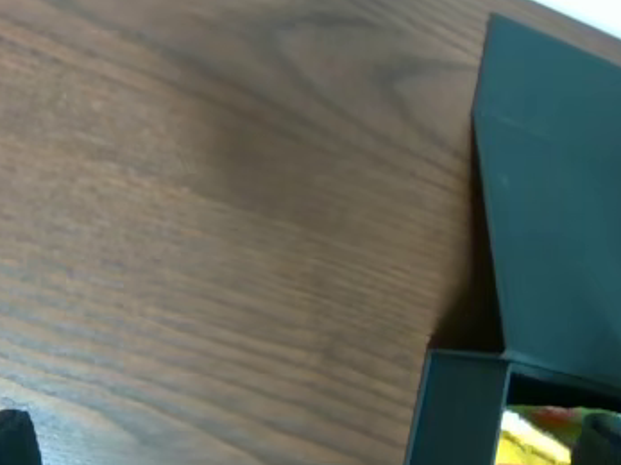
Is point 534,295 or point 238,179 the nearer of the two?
point 534,295

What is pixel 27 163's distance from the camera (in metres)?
0.315

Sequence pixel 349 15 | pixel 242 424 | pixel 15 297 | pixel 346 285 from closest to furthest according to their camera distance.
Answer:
pixel 15 297 → pixel 242 424 → pixel 346 285 → pixel 349 15

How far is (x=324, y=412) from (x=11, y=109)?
0.811 feet

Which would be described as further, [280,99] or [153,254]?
[280,99]

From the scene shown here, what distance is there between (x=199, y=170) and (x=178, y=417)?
14.1 cm

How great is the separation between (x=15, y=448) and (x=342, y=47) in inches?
13.24

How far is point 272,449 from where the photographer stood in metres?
0.333

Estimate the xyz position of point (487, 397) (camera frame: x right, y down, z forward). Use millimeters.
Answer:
(91, 86, 300)

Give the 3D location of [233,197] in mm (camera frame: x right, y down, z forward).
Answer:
(-46, -21, 346)

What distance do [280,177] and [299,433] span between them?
0.152 meters

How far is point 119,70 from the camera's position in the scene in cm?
33.6

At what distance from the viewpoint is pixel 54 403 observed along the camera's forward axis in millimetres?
303

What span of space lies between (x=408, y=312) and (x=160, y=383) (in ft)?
0.515

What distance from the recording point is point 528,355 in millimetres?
295

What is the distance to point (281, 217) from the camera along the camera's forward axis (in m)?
0.353

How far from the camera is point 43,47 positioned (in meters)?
0.325

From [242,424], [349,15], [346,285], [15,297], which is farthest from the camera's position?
[349,15]

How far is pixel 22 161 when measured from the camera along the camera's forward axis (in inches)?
12.37

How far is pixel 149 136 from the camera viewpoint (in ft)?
1.103

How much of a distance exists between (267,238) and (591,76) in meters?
0.277

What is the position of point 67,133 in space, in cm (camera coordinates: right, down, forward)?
(-13.6, -5.6, 32.3)

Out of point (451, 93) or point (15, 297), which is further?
point (451, 93)
